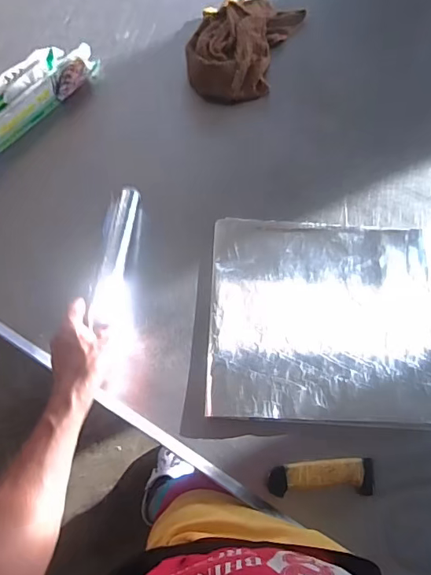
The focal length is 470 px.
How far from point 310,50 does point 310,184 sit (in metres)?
0.265

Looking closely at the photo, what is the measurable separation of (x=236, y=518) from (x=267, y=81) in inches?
28.64

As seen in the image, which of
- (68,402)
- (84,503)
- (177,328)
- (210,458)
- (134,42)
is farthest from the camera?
(84,503)

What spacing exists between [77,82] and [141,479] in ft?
3.394

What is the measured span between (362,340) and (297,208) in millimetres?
246

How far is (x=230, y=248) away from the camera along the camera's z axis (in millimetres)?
740

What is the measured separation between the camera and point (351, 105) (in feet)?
2.739

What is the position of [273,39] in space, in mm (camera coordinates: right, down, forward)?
(104, -442, 892)

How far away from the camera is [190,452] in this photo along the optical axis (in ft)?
2.057

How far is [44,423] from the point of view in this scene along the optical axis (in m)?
0.476

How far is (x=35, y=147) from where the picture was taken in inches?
32.40

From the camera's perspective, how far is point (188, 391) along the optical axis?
66.7 cm

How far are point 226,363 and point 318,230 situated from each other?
26.4cm

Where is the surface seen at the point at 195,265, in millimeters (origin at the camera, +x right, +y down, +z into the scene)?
(-32, -33, 749)

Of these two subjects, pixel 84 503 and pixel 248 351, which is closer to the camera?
pixel 248 351

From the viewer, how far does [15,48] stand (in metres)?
0.911

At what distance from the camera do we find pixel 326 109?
0.839m

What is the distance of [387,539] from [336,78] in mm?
748

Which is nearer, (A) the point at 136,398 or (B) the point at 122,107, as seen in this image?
(A) the point at 136,398

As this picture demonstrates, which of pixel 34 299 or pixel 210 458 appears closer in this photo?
pixel 210 458

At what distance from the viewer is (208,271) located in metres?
0.736

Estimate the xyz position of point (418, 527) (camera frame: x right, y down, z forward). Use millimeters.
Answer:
(276, 324, 603)

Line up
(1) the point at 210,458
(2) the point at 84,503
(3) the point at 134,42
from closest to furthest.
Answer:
(1) the point at 210,458
(3) the point at 134,42
(2) the point at 84,503
